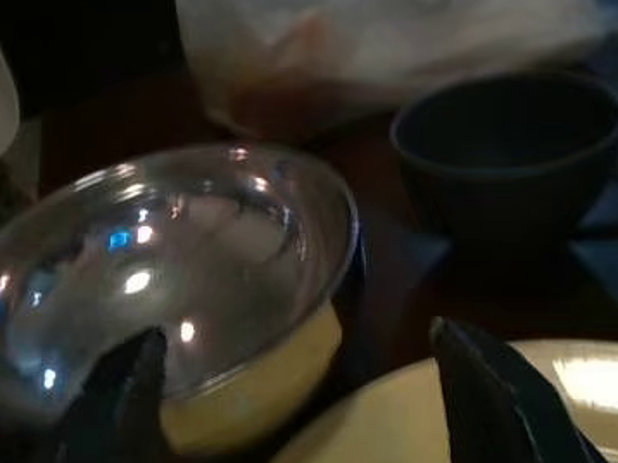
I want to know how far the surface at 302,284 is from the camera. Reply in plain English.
About 26.8 cm from the camera.

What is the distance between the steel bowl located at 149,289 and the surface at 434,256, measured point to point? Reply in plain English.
Roughly 13.3 cm.

